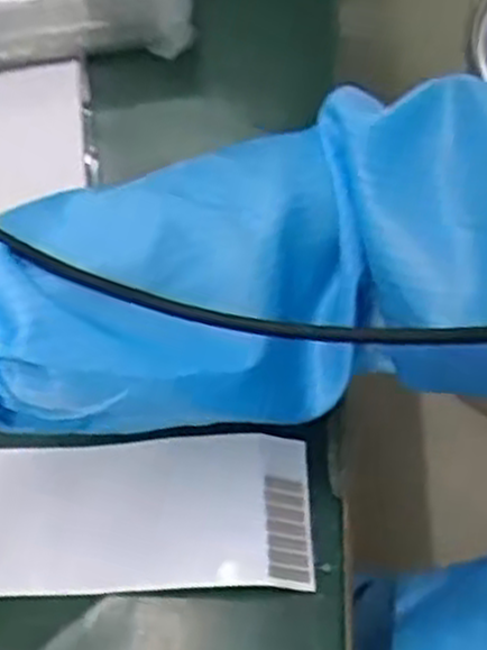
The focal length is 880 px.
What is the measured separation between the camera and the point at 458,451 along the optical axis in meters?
0.56

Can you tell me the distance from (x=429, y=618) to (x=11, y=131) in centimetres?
42.7

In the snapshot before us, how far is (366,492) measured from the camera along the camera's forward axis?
58.7 cm

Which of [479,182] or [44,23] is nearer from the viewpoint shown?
[479,182]

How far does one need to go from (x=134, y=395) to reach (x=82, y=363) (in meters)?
0.02

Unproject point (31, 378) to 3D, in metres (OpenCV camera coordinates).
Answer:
(-0.075, 0.019, 0.309)

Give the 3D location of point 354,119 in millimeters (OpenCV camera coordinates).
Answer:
(43, -80, 344)

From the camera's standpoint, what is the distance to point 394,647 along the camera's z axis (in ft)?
1.79

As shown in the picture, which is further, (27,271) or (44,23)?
(44,23)

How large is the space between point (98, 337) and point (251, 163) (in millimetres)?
101

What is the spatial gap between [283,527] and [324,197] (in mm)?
152

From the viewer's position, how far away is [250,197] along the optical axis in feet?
1.15

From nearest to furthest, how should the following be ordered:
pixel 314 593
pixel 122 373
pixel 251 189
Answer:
1. pixel 122 373
2. pixel 251 189
3. pixel 314 593

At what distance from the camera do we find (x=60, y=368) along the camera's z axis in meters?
0.31

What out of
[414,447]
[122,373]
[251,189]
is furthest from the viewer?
[414,447]

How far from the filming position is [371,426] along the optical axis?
553 mm

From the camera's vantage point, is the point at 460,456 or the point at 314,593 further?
the point at 460,456

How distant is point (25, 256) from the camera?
326 mm

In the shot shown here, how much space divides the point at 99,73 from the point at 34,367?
365mm

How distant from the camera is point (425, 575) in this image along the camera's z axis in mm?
597

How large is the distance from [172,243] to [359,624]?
341 mm

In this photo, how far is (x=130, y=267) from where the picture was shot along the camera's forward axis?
0.34m

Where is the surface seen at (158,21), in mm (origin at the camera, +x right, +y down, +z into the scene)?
(-56, -199, 573)
